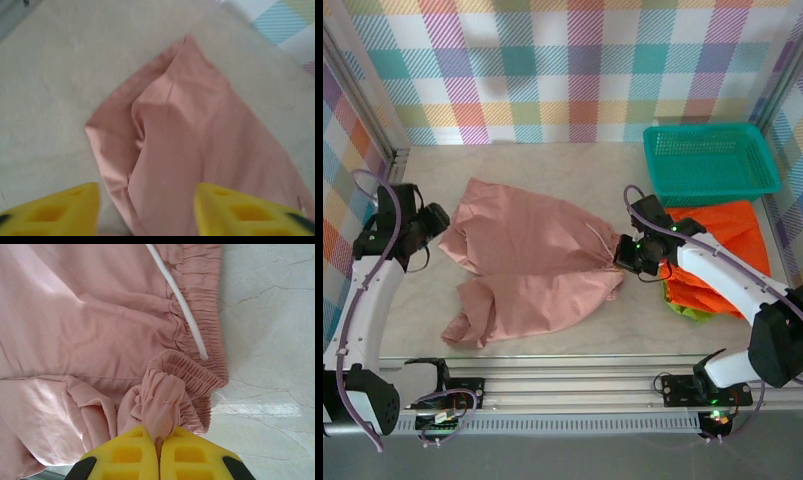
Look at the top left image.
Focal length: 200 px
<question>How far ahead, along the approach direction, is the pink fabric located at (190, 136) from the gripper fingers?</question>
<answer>about 23.1 cm</answer>
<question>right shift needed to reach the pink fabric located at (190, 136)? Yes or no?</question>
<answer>yes</answer>
